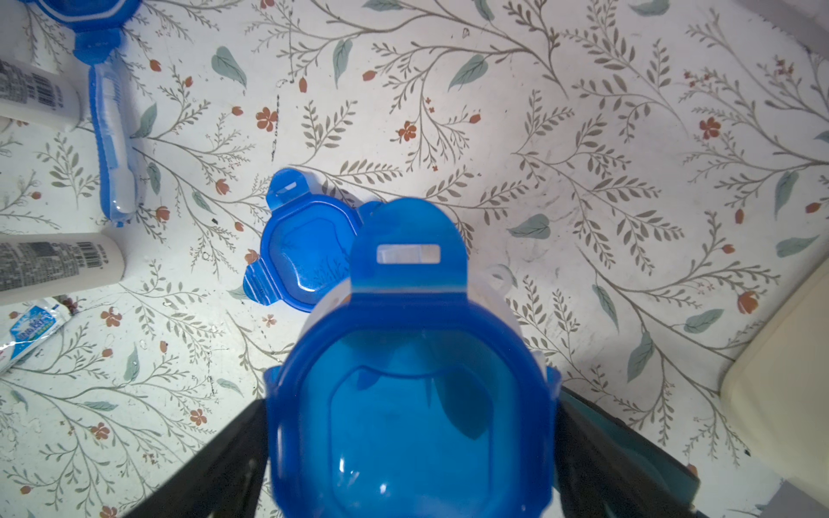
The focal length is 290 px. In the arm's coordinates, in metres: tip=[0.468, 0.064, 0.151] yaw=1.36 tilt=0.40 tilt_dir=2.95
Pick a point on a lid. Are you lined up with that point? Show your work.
Lid: pixel (312, 227)
Going straight down, the gripper lands at: (414, 310)
Gap right in the image ≈ -0.078 m
Gap up in the image ≈ 0.061 m
Image right, in the arm's axes = (cos(yaw), sin(yaw)) = (cos(1.36), sin(1.36)) = (0.209, 0.978)
Image up, in the arm's axes = (-sin(yaw), cos(yaw)) = (-0.978, 0.209)
Move = gap right × image right + gap up × image up = -0.078 × (0.209, 0.978) + 0.061 × (-0.978, 0.209) = (-0.076, -0.064) m
New position = tip + move = (0.468, 0.064) + (-0.076, -0.064) = (0.392, 0.000) m
Distance to move = √((-0.076)² + (-0.064)²) = 0.099 m
Lined up (within 0.02 m)? 0.099 ≥ 0.02, so no
